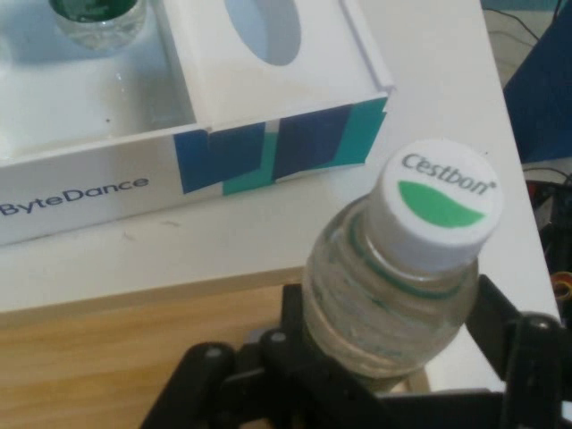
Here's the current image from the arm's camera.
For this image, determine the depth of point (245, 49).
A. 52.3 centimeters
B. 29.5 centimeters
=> B
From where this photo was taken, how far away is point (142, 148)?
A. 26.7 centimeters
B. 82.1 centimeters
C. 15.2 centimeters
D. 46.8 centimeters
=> A
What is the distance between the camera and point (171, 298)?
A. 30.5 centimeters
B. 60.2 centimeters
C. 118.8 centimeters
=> A
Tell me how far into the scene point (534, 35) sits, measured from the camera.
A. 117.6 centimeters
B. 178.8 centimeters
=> A
